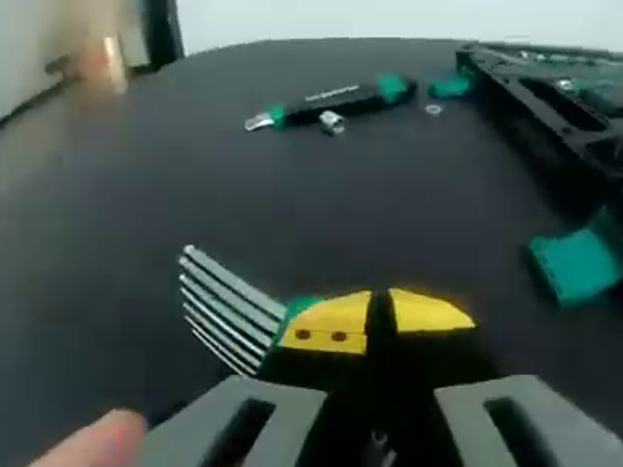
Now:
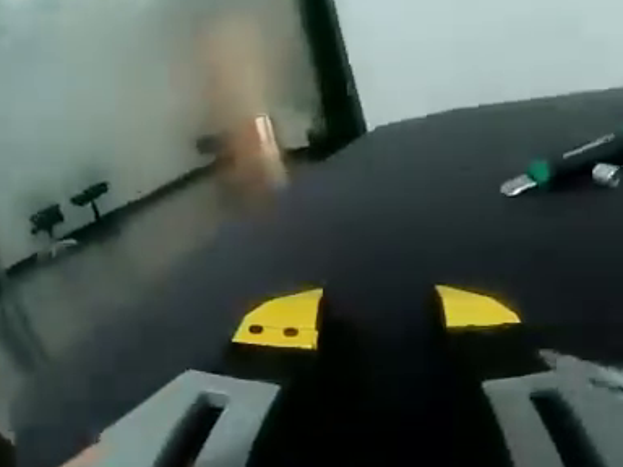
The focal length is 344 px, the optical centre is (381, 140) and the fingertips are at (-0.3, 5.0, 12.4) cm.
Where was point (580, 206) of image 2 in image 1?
[296, 146]
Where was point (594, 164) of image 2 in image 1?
[325, 110]
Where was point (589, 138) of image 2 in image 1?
[336, 85]
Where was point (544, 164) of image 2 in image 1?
[283, 104]
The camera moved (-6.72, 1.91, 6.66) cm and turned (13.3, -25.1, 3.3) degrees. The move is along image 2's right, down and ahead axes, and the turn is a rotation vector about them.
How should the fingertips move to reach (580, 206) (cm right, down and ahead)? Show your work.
In image 1: (296, 146)
Lens distortion: too large to triangulate
Estimated depth ≈ 18.2 cm
Right of the camera ≈ 12.2 cm
Down from the camera ≈ 4.1 cm
From the fingertips = (right, down, depth) - fingertips = (12.2, 4.1, 18.2) - (-0.3, 5.0, 12.4) = (12.5, -0.9, 5.8) cm
Would closing now pinch that exact spot? no
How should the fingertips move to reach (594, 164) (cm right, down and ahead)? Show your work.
In image 1: (325, 110)
Lens distortion: too large to triangulate
Estimated depth ≈ 21.6 cm
Right of the camera ≈ 15.6 cm
Down from the camera ≈ 1.8 cm
From the fingertips = (right, down, depth) - fingertips = (15.6, 1.8, 21.6) - (-0.3, 5.0, 12.4) = (15.9, -3.2, 9.2) cm
Would closing now pinch that exact spot? no
